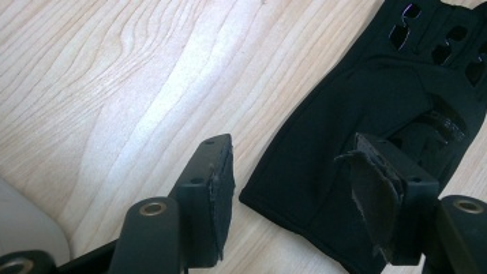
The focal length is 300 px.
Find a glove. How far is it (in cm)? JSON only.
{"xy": [407, 92], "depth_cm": 18.0}
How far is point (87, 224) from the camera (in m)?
0.16
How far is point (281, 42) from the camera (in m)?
0.19
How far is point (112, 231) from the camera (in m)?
0.16
